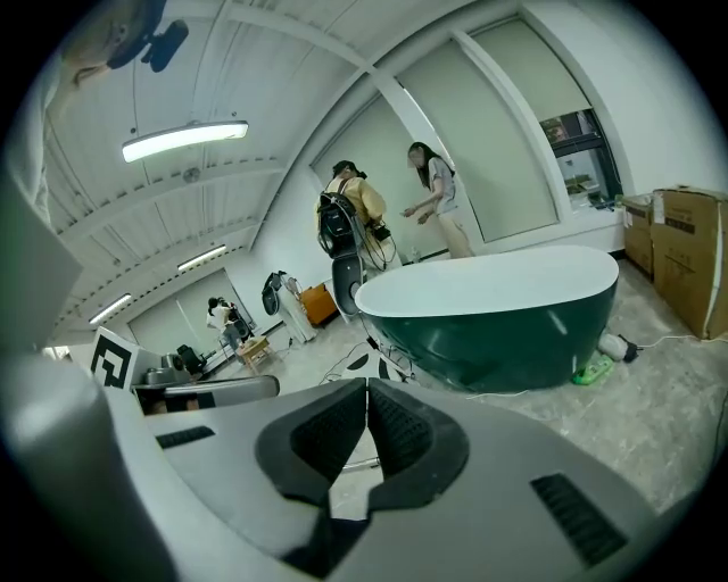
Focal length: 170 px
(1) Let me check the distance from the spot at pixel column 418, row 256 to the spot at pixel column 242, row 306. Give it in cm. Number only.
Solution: 533
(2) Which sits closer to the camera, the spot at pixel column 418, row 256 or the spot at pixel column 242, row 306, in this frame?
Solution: spot at pixel column 418, row 256
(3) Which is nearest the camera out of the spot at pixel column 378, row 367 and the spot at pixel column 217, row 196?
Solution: spot at pixel column 378, row 367
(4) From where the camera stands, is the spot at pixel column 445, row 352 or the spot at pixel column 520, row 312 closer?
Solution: spot at pixel column 520, row 312
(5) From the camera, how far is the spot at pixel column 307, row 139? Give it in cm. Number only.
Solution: 193
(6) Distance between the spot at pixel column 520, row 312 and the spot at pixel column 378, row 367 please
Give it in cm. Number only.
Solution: 85
